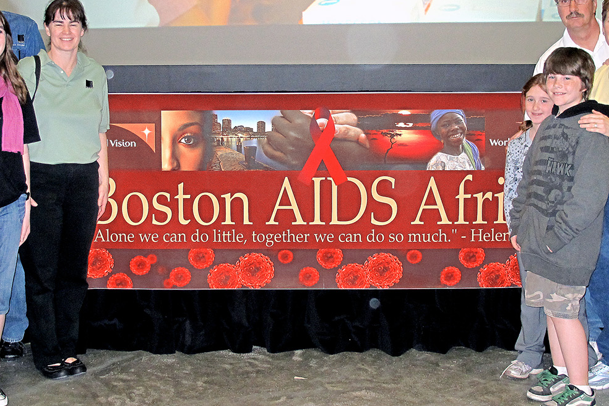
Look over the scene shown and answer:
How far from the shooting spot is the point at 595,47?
9.55ft

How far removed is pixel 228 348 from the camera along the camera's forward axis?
10.8 ft

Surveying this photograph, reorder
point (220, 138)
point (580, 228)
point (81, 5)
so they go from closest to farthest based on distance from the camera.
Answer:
point (580, 228) < point (81, 5) < point (220, 138)

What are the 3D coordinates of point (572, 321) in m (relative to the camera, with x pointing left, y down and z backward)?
(-0.87, 0.38, -2.46)

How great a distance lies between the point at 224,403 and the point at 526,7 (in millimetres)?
2118

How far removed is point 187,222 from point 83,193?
55 centimetres

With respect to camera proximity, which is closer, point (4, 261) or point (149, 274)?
point (4, 261)

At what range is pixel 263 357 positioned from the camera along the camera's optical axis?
3.18 metres

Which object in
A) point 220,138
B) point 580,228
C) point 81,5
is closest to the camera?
point 580,228

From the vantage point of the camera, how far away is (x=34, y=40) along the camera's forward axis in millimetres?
3019

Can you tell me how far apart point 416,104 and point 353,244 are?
65 centimetres

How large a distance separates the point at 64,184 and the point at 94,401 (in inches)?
30.8

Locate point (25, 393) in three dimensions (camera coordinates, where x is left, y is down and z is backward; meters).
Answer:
(1.00, 0.68, -2.71)

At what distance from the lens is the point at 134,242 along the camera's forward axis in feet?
10.7

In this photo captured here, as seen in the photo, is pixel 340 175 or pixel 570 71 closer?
pixel 570 71

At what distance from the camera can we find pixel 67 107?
2.73 meters

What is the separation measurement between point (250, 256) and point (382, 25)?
3.83 feet

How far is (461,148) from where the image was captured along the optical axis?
10.5ft

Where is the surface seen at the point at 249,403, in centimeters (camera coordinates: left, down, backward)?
(19, 69, -261)

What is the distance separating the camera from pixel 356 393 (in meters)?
2.71

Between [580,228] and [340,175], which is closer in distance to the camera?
[580,228]

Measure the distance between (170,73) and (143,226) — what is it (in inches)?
27.5

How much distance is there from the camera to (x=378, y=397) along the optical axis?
2.68 meters
